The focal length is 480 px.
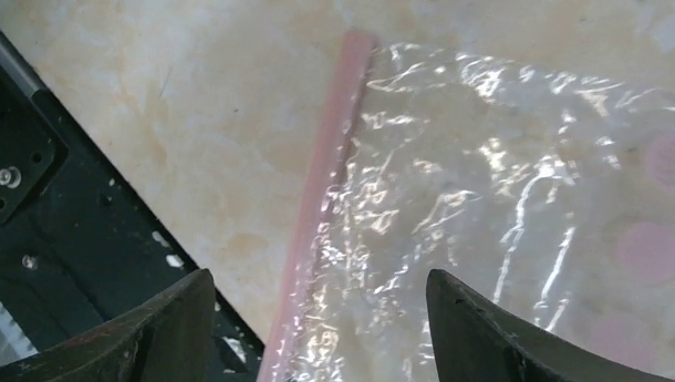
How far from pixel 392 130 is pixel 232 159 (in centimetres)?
9.0

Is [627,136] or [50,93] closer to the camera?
[627,136]

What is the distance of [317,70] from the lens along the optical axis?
0.258 meters

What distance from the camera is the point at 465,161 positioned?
23.6cm

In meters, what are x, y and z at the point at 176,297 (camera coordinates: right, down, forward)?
(-0.039, 0.026, 0.114)

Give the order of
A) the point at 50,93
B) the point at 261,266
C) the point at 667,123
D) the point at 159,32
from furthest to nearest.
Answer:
1. the point at 50,93
2. the point at 159,32
3. the point at 261,266
4. the point at 667,123

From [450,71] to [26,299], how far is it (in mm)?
287

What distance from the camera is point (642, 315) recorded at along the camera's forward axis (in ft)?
0.697

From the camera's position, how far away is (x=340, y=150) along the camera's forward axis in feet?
0.828

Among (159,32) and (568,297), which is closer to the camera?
(568,297)

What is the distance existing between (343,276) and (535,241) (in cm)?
9.6

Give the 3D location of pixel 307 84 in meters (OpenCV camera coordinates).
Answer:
(-0.016, -0.057, 0.259)

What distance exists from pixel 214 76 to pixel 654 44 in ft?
0.720

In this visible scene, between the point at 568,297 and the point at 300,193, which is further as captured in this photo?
the point at 300,193

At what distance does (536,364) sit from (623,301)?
0.168 m

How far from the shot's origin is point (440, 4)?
242 millimetres

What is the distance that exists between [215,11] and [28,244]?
186 millimetres

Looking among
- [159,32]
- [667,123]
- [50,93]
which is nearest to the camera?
[667,123]

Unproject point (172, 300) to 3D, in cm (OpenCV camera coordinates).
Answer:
(-3.9, 2.6, 11.2)

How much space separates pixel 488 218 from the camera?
0.232 meters

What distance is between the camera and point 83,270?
28.6 centimetres

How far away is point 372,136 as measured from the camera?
9.79 inches

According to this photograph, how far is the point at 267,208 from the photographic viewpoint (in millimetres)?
262
